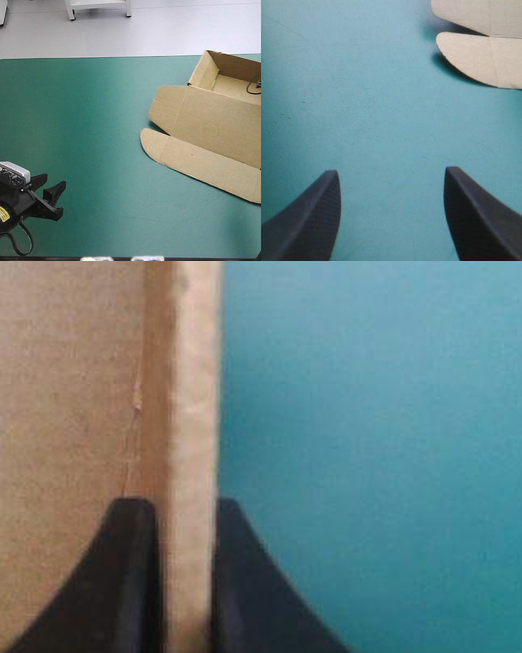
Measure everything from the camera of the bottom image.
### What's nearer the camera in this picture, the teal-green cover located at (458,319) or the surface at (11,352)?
the surface at (11,352)

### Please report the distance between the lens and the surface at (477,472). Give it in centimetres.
21.3 centimetres

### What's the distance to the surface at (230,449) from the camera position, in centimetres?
20.1 centimetres

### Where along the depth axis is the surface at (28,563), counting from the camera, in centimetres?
19.3 centimetres

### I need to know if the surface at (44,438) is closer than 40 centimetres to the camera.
yes

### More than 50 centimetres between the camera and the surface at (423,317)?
no

